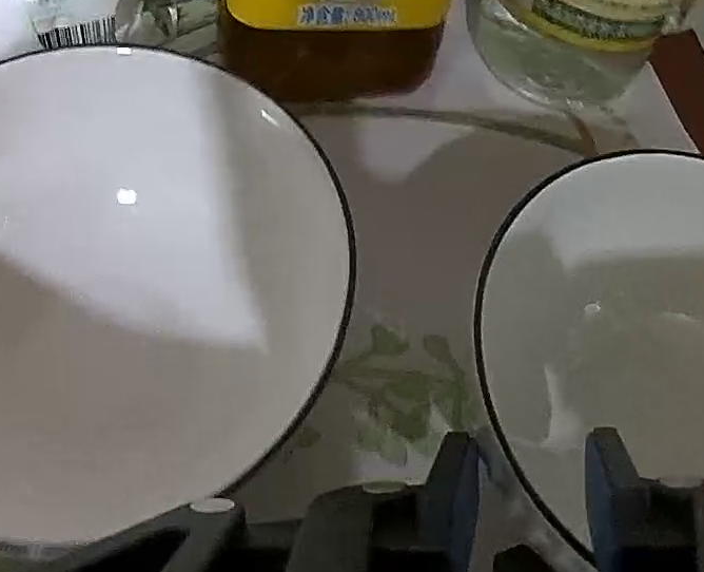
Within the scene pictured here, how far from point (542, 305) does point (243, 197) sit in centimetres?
7.6

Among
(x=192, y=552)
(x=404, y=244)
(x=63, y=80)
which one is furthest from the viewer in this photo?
(x=404, y=244)

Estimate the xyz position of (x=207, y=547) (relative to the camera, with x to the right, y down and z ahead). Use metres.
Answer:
(-0.018, 0.030, 0.088)

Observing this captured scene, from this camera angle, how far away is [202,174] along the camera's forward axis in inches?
7.50

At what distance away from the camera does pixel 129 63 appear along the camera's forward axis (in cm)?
18.3

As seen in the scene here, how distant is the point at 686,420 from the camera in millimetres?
189

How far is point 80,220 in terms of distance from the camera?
19.4cm

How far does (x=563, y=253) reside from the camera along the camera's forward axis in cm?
18.5

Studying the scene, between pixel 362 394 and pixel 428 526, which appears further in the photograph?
pixel 362 394

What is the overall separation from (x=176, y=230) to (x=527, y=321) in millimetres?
90

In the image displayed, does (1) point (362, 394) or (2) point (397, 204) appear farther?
(2) point (397, 204)

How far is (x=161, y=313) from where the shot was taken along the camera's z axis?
0.661 ft

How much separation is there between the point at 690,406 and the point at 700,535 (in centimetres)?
11.7

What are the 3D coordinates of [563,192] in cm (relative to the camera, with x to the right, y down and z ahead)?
(4.8, -2.2, 17.6)

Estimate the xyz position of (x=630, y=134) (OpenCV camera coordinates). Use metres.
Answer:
(0.101, -0.056, 0.272)

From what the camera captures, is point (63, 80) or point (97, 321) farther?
point (97, 321)

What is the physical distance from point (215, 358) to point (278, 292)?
0.03 metres

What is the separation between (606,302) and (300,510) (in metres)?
0.09

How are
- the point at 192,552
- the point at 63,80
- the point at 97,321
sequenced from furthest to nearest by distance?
the point at 97,321 > the point at 63,80 > the point at 192,552

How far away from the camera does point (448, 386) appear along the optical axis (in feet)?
0.70

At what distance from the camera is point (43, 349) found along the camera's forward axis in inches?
7.73

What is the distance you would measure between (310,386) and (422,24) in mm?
144

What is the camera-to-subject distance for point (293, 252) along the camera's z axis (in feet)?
0.57
